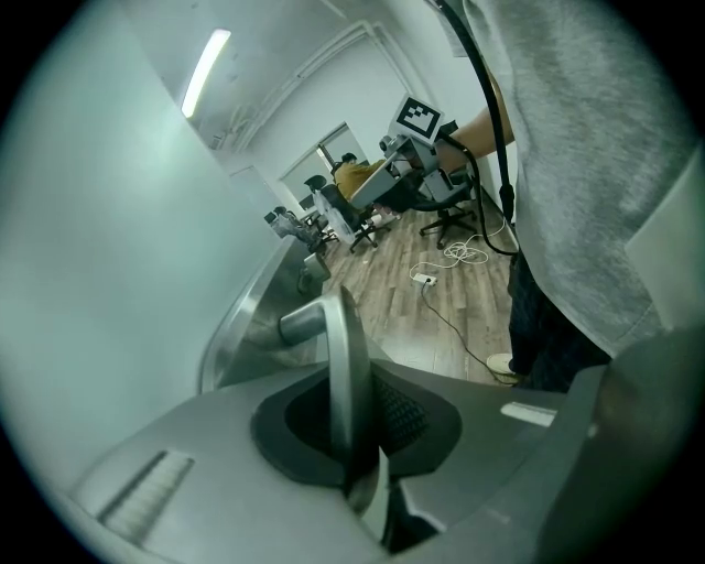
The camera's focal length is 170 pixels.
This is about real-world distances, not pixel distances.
the point at (441, 235) → the point at (495, 267) length: 2.0 ft
the point at (410, 339) distance from the point at (274, 227): 9.2 ft
the point at (329, 184) camera range: 5.7 ft
distance from camera to the point at (313, 152): 9.0 ft
